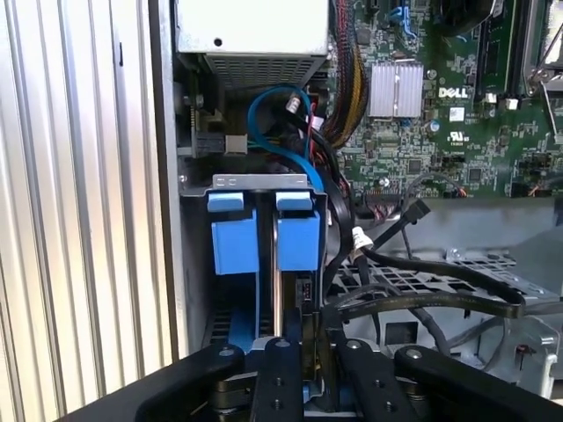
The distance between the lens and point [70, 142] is 29.9 centimetres.
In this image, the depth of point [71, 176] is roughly 30.4 centimetres.
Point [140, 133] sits 30.4 centimetres from the camera.
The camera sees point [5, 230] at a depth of 30.7 centimetres.
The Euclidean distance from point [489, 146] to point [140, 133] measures 31.0 centimetres.
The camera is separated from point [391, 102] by 28.6 centimetres.
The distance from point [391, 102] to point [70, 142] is 27.5 centimetres.
